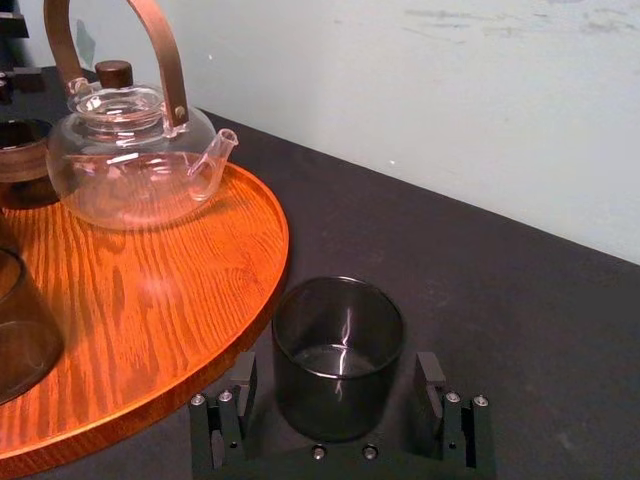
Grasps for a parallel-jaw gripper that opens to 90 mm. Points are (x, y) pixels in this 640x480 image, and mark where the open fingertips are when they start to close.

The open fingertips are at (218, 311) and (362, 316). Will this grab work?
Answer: No

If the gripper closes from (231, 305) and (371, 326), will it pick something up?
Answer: No

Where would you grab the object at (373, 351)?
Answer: [[254, 345], [416, 365]]

